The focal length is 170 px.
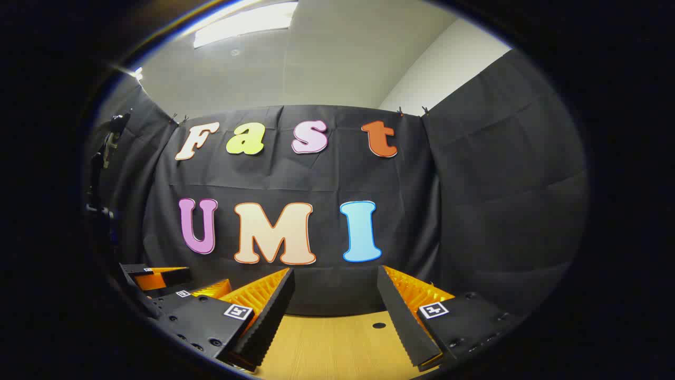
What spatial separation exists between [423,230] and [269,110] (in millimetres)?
1197

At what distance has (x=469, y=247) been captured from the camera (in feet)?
1.948

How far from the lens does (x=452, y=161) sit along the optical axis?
746mm

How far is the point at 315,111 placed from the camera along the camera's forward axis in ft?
3.001

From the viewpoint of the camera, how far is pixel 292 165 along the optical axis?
0.785 metres

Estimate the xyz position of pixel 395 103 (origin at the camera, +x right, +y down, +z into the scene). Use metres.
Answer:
(0.718, -1.281, 1.714)

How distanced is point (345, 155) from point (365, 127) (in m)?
0.251

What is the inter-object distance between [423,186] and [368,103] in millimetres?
2048

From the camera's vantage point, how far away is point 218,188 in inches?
26.62

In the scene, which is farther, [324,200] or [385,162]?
[385,162]

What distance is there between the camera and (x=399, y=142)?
35.27 inches

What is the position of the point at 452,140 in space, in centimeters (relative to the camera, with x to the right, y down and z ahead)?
(64.2, -34.3, 74.2)

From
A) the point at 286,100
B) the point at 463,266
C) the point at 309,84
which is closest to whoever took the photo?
the point at 463,266

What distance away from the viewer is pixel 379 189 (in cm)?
79.4

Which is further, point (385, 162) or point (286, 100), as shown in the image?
point (286, 100)

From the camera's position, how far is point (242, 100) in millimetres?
1850

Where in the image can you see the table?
(327, 343)

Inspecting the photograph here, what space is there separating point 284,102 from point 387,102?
1.487m
